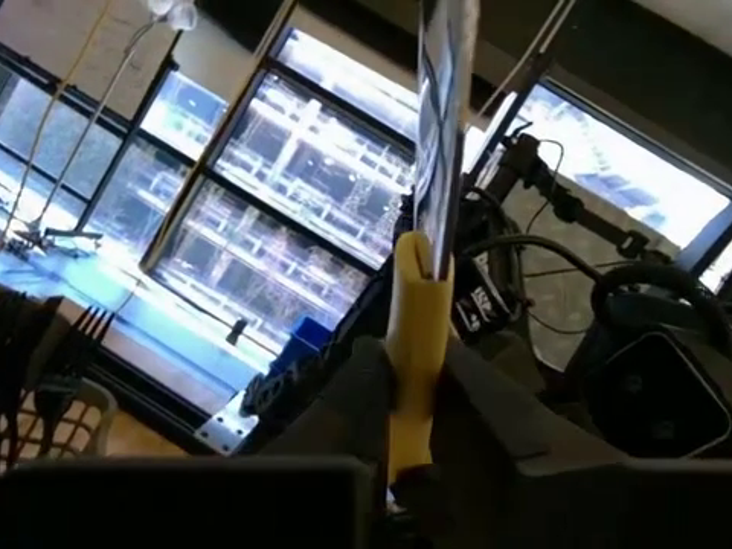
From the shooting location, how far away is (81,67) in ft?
9.714

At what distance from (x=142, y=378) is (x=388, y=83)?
9.489 feet

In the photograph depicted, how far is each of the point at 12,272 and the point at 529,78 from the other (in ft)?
10.144

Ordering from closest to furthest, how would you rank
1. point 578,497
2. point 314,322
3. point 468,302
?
point 578,497 < point 468,302 < point 314,322

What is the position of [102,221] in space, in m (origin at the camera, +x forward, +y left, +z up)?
(3.184, 1.730, 0.345)

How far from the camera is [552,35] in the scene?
3096 mm

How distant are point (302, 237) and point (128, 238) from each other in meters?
1.155

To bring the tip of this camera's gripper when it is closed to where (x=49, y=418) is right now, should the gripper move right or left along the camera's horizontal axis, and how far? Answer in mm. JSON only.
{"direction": "left", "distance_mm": 185}

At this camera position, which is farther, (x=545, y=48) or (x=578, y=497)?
(x=545, y=48)

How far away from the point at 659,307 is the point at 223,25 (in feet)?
11.177

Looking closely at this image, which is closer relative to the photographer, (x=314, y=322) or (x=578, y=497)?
(x=578, y=497)

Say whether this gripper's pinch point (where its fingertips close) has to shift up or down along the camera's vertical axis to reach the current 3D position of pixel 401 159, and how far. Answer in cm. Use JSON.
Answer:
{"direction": "up", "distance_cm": 75.8}

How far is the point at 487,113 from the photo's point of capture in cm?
314.9

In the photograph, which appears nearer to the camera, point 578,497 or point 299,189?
point 578,497

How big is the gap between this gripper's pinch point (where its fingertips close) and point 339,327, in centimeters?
49.5

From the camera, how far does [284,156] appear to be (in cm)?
319.6

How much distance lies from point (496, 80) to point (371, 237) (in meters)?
1.262

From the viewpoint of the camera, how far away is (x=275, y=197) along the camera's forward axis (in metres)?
3.209

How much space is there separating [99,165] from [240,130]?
91.7 cm

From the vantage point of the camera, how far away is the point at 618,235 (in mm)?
1108

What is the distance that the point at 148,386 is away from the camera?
62.4 centimetres

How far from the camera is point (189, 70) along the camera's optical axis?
3.090 metres

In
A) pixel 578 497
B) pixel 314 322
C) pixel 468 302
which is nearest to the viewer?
pixel 578 497

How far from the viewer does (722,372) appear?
0.187 m

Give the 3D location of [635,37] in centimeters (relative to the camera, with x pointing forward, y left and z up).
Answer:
(300.6, -161.8, 142.7)

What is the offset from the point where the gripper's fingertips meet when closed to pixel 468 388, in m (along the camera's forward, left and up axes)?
(-0.031, -0.009, 0.002)

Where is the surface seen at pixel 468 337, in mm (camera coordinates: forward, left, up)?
(240, -50, -31)
